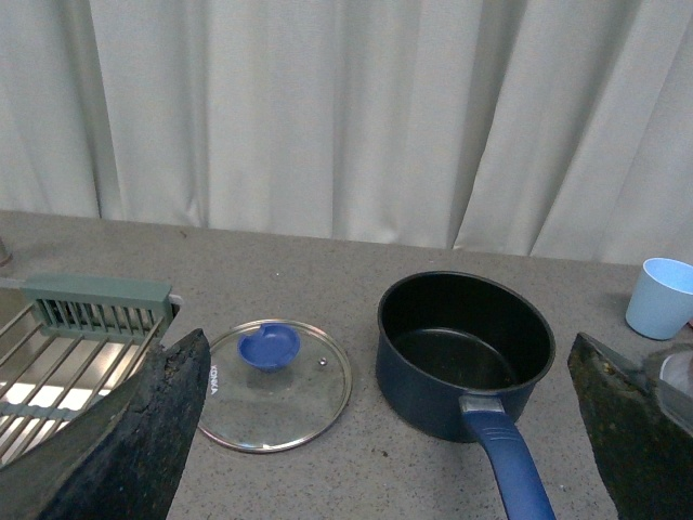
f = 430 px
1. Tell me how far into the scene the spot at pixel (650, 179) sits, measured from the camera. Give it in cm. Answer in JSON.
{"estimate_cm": 62.4}
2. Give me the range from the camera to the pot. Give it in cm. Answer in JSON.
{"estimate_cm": 50.5}
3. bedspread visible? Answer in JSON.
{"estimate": false}
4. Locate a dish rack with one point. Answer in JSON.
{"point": [66, 336]}
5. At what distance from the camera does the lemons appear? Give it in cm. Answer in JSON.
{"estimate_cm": null}
